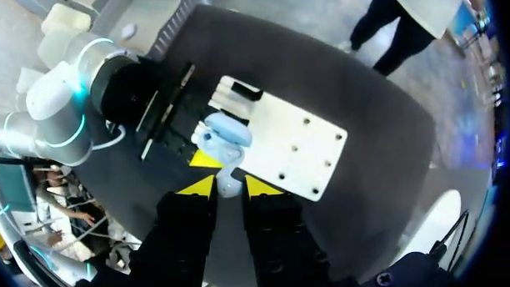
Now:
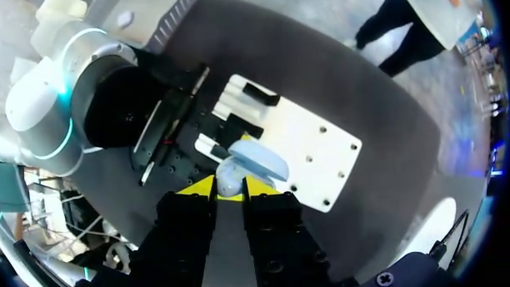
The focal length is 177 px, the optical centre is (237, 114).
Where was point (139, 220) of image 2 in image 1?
[142, 213]
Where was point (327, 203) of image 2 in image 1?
[316, 191]
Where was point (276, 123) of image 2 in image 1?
[261, 116]
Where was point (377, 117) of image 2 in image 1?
[362, 108]
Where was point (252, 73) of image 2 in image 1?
[240, 74]
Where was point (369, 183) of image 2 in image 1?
[359, 173]
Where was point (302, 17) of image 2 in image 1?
[296, 23]
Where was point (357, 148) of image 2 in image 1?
[342, 137]
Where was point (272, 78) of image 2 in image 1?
[258, 78]
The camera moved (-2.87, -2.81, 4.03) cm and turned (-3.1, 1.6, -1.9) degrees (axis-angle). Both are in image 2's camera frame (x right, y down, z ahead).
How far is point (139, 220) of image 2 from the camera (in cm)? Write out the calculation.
Same point in image 1: (142, 213)
Lens distortion: too large to triangulate
Depth by eye ≈ 31.2 cm
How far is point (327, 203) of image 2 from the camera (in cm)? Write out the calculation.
Same point in image 1: (316, 191)
Lens distortion: too large to triangulate
Depth by eye ≈ 27.7 cm
